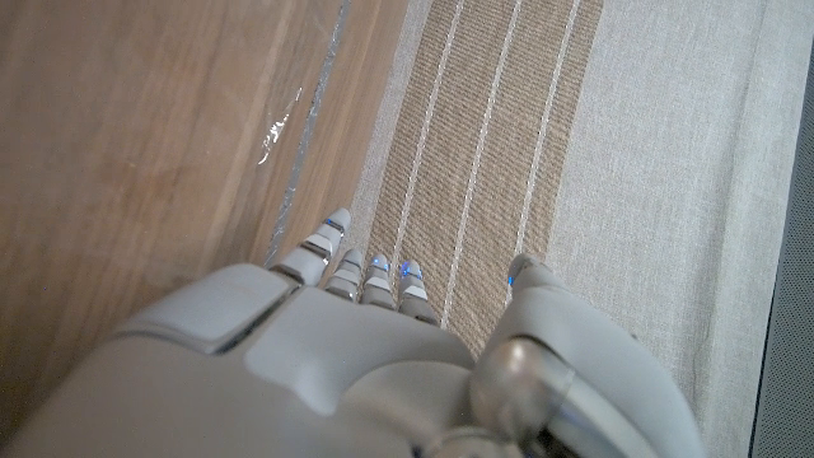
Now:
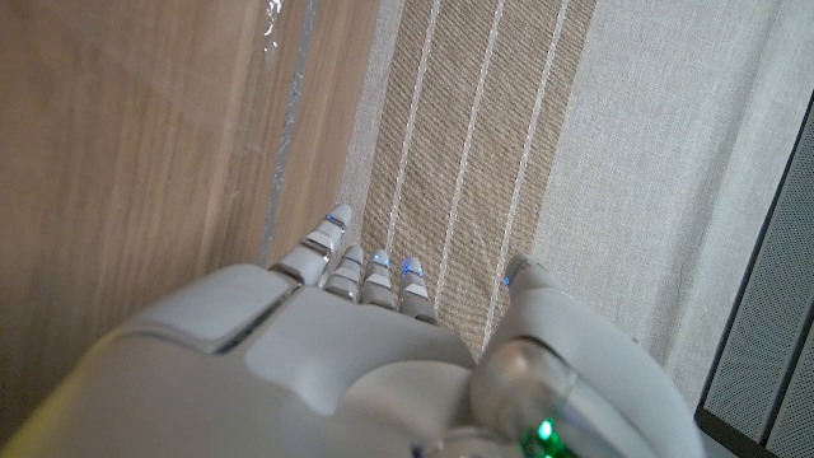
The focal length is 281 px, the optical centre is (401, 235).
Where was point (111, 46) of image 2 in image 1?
[65, 237]
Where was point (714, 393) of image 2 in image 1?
out of view
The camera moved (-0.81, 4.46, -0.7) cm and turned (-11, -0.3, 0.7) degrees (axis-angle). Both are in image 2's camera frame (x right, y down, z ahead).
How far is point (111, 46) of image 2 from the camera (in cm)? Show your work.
In image 1: (65, 237)
Lens distortion: small, but non-square pixels can throw off triangulation
Depth by eye ≈ 9.7 cm
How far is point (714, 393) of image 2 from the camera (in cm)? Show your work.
In image 1: out of view, so can't triangulate
Depth by eye ≈ 100.2 cm
